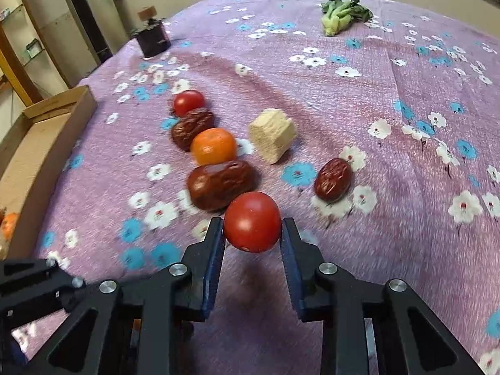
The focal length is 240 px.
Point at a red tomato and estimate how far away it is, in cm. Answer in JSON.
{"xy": [251, 222], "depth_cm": 10.9}
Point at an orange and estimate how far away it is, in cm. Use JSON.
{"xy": [213, 145], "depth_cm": 16.7}
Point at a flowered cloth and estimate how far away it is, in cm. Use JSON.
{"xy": [440, 121], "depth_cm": 16.9}
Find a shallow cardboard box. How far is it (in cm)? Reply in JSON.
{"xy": [52, 123], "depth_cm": 29.6}
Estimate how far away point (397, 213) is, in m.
0.123
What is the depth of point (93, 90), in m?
0.337
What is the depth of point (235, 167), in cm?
15.3
